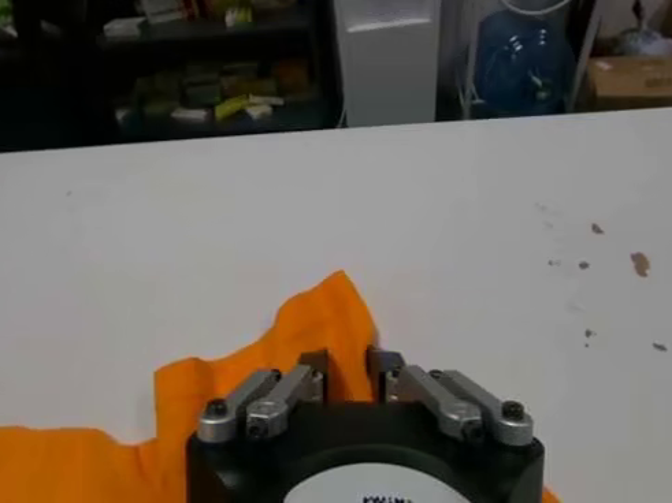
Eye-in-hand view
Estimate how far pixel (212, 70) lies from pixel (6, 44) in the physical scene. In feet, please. 2.2
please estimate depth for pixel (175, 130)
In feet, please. 5.3
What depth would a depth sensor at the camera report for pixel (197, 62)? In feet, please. 5.7
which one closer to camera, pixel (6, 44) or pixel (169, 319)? pixel (169, 319)
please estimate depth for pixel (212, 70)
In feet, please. 5.6
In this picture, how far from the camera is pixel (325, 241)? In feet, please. 1.0
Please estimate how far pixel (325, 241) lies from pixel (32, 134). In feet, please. 3.4
